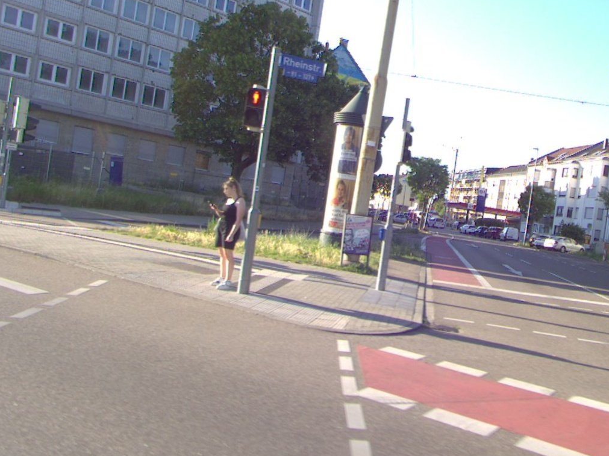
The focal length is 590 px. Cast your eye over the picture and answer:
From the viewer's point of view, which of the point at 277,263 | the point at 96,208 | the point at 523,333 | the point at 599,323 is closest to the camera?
the point at 523,333

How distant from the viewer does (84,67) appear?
42412 millimetres

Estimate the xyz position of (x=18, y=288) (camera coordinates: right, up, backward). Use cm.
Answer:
(-339, -70, -793)

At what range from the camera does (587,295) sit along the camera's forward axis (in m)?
14.7

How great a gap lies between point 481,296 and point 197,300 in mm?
6520

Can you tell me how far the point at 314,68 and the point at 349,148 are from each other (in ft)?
35.3

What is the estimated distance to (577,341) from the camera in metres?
8.08

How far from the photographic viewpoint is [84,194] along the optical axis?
27.2 meters

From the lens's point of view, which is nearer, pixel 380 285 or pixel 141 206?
pixel 380 285

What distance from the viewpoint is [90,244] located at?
12.9 metres

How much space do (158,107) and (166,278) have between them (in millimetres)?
39602

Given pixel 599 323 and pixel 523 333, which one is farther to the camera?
pixel 599 323

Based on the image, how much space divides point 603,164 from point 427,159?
3316 centimetres

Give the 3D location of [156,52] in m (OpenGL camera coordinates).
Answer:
(-10.67, 12.56, -46.58)

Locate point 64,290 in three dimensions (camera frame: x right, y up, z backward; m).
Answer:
(-2.93, -0.75, -8.06)

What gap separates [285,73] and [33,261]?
16.0 ft

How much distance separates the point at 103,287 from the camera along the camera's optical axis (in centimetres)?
852

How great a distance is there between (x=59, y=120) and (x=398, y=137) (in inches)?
1411

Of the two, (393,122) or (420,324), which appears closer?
(420,324)

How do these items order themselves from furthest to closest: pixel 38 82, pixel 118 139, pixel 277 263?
pixel 118 139, pixel 38 82, pixel 277 263

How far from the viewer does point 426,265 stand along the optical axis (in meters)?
19.1

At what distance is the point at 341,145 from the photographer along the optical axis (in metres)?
19.7

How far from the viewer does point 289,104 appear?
96.7 ft
